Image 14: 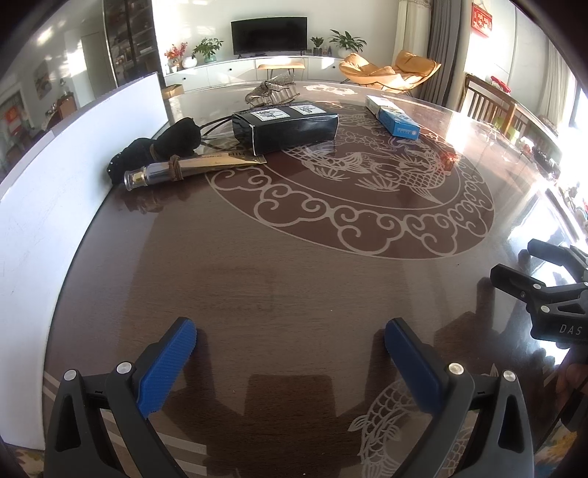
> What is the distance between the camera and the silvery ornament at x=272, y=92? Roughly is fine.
24 centimetres
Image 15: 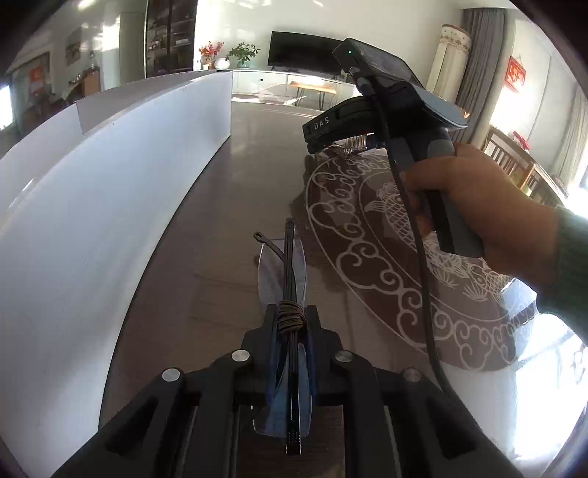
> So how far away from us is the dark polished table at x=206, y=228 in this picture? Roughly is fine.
17 centimetres
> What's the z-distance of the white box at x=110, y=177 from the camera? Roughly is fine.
8 centimetres
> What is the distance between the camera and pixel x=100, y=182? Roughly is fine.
8 centimetres
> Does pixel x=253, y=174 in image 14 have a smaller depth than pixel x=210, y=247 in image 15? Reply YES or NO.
NO
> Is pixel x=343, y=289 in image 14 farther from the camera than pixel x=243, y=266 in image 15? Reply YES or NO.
NO
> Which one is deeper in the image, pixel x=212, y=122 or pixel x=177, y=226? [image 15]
pixel x=212, y=122
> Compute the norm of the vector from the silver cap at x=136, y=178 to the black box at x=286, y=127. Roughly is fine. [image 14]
16 centimetres
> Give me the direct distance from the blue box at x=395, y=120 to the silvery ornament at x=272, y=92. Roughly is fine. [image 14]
17 centimetres
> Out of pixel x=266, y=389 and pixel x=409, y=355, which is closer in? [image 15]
pixel x=266, y=389
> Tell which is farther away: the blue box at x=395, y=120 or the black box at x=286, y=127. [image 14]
the blue box
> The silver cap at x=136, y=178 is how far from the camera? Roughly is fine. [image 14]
17 centimetres
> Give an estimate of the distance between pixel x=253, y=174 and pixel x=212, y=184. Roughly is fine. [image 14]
4 centimetres
